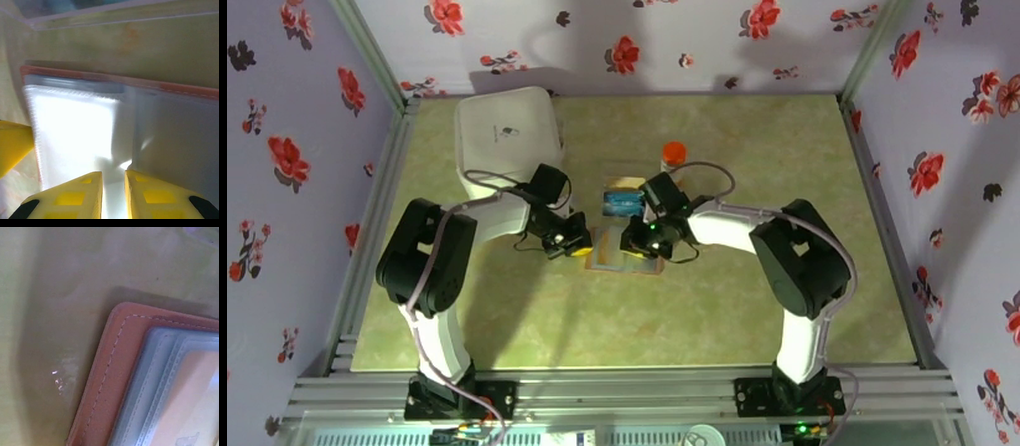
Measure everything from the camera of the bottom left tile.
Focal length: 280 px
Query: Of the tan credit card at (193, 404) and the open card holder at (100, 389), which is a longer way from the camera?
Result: The tan credit card is further away.
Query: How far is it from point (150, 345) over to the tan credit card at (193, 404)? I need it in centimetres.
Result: ~3.7 cm
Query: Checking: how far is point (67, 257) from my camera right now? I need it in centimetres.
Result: It's roughly 6.5 cm from the lens.
